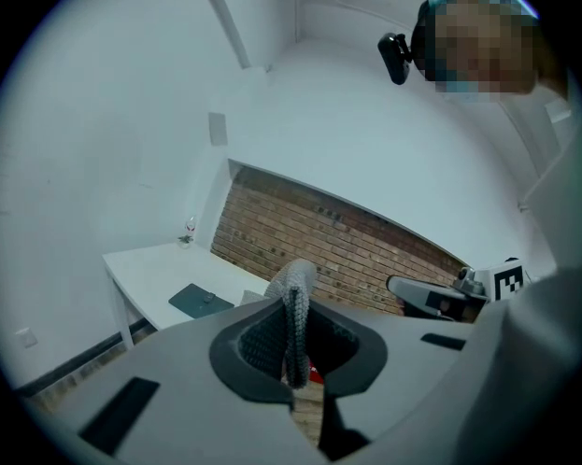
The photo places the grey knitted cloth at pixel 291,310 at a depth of 9.0 cm.
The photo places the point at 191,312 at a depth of 38.6 cm.
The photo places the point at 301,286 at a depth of 9.5 cm.
